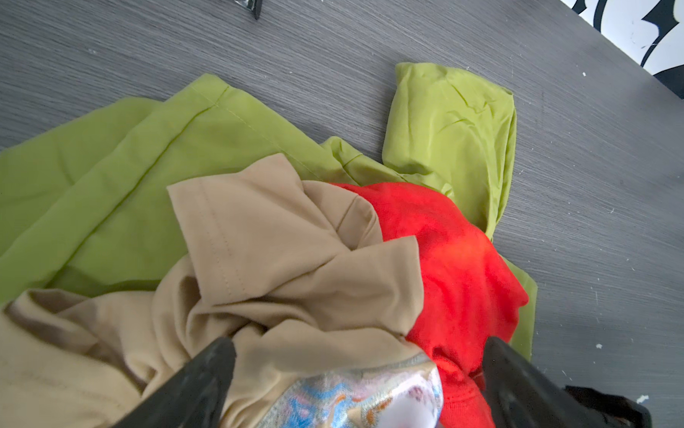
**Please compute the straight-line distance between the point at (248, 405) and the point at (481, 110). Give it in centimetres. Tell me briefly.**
Measured in 3D, the distance from the point at (248, 405) to the point at (481, 110) is 26.1 cm.

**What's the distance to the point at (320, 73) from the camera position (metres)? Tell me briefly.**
The z-distance from the camera to the point at (320, 73) is 0.237 m.

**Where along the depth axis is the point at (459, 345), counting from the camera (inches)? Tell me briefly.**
The point at (459, 345) appears at a camera distance of 6.5 in.

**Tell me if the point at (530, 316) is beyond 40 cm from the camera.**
nope

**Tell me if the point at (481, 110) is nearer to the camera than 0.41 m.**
yep

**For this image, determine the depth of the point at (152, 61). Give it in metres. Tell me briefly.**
The point at (152, 61) lies at roughly 0.193 m from the camera.

